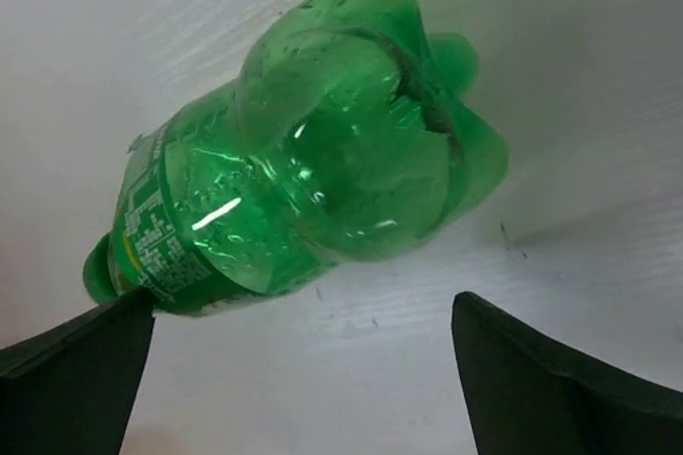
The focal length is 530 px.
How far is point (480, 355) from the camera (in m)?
0.123
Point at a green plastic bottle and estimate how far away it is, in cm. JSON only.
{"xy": [340, 151], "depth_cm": 10.7}
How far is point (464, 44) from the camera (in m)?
0.144
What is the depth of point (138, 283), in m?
0.142
